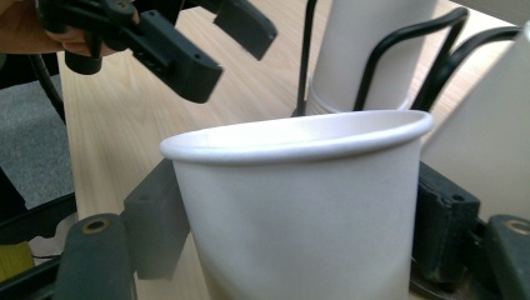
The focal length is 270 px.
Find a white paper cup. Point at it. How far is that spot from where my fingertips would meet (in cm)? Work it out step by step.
Where the fingertips would meet: at (285, 170), depth ≈ 11.2 cm
White paper cup: at (299, 184), depth ≈ 5.0 cm
Forward = object depth - fingertip depth = 5.0 - 11.2 = -6.2 cm
Right of the fingertips ≈ -0.2 cm
Down from the fingertips ≈ -0.2 cm
Straight-line distance = √(forward² + right² + down²) = √((-6.2)² + (-0.2)² + (-0.2)²) = 6.2 cm
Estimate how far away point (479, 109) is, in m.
0.115
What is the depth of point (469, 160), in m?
0.122
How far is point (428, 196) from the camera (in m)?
0.072
